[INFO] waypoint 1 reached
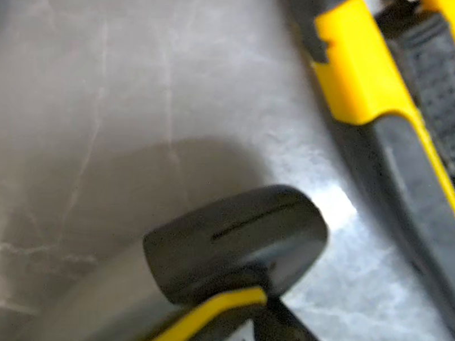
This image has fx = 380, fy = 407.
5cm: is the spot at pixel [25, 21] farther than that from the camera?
yep
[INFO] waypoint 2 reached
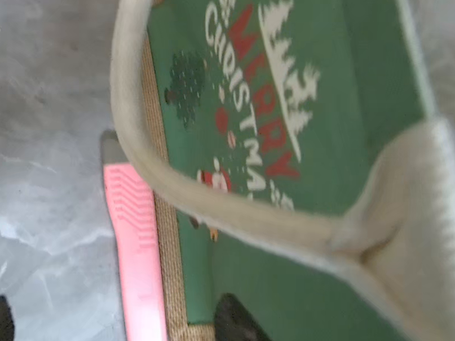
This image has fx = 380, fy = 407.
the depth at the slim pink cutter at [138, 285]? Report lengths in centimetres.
26.6cm
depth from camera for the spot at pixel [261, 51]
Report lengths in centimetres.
17.7cm
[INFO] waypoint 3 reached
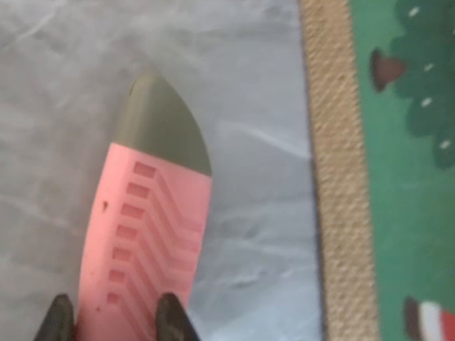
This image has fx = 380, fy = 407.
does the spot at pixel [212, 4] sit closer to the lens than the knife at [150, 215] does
nope
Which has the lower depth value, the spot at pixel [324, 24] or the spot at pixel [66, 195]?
the spot at pixel [66, 195]
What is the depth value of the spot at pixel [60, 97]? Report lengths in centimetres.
10.4cm
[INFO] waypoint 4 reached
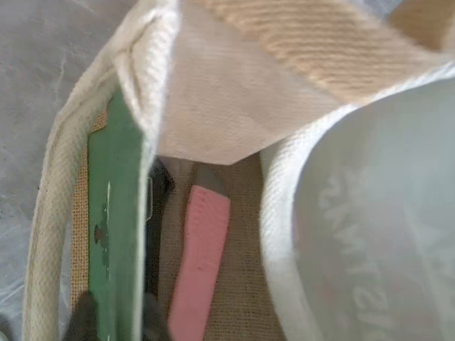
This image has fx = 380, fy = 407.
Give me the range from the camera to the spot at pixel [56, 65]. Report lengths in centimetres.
31.0cm
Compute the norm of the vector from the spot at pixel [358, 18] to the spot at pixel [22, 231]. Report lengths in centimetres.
27.5cm
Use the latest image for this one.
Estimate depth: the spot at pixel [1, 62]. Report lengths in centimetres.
29.0cm
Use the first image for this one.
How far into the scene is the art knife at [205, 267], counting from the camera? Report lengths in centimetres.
8.1cm
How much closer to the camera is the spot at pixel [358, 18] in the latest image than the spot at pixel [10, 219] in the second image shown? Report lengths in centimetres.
15.5cm
